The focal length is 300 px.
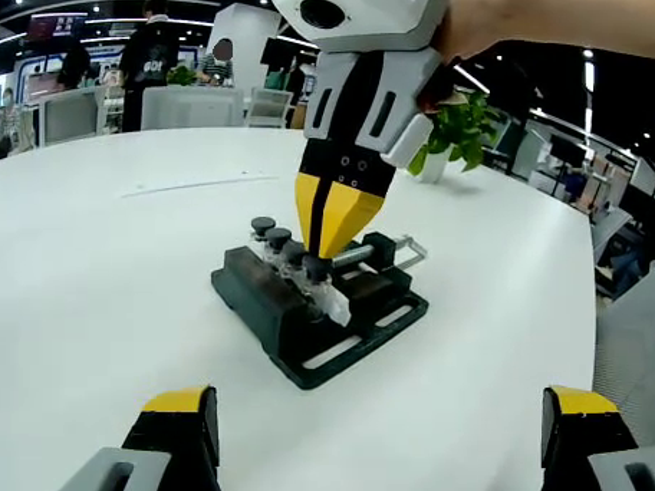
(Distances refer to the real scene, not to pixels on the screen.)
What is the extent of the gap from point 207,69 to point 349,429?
160.34 inches

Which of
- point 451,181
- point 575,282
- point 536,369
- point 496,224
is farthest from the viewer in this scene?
point 451,181

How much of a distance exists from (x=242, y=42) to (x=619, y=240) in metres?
5.799

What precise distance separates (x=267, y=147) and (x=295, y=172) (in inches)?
9.52

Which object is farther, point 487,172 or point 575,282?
point 487,172

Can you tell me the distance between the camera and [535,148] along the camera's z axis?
414.9cm

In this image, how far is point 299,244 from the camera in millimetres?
207

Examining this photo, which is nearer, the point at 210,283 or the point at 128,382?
the point at 128,382

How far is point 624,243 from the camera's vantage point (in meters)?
1.709

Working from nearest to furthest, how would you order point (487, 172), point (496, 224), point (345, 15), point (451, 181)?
point (345, 15)
point (496, 224)
point (451, 181)
point (487, 172)

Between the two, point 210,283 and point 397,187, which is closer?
point 210,283

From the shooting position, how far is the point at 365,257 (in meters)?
0.277

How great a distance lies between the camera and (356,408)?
170mm

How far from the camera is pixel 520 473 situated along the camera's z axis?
122mm

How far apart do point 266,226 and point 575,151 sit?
499.0 cm

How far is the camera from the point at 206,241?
0.318 metres

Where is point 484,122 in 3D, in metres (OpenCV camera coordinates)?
(0.395, -0.328, 0.666)

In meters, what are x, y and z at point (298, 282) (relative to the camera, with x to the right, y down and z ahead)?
(-0.020, 0.024, 0.200)

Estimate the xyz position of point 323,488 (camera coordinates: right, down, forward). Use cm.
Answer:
(-0.7, 12.3, 11.8)

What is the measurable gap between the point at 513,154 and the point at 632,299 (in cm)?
174.1

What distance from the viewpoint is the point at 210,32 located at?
13.757 ft

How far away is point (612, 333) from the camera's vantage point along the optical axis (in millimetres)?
252

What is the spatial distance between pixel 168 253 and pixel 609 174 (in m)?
5.938
